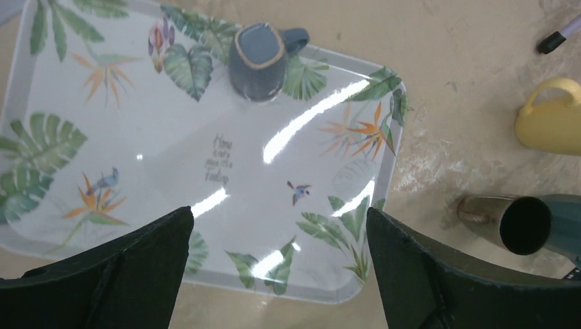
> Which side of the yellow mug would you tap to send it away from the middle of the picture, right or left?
left
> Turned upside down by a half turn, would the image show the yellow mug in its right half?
no
